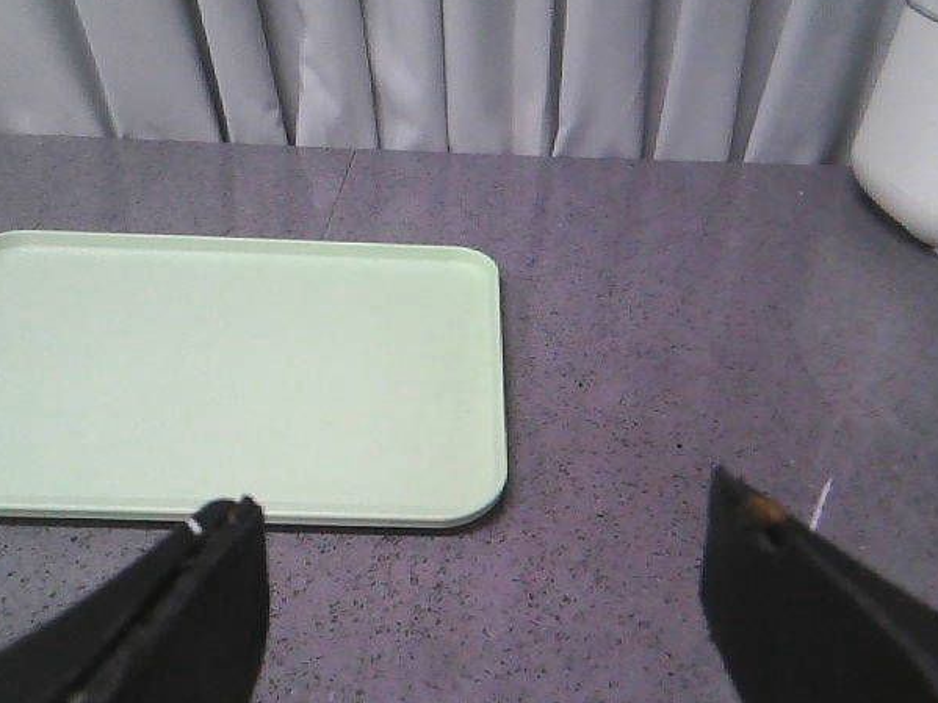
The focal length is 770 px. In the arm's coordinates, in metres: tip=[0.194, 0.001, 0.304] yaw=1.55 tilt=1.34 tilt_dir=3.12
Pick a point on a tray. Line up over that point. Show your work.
Tray: pixel (158, 374)
Where the gripper would land: below the picture
Gap right in the picture ~ -0.184 m
Gap up in the picture ~ 0.285 m
Picture right, in the arm's axes = (cos(yaw), sin(yaw)) = (cos(1.55), sin(1.55)) = (0.021, 1.000)
Picture up, in the arm's axes = (-sin(yaw), cos(yaw)) = (-1.000, 0.021)
Move = gap right * picture right + gap up * picture up = -0.184 * (0.021, 1.000) + 0.285 * (-1.000, 0.021) = (-0.289, -0.178) m
New position = tip + move = (0.194, 0.001) + (-0.289, -0.178) = (-0.095, -0.177) m
Length of the move = sqrt((-0.289)**2 + (-0.178)**2) = 0.339 m
Lined up before moving (within 0.02 m)? 0.339 >= 0.02, so no
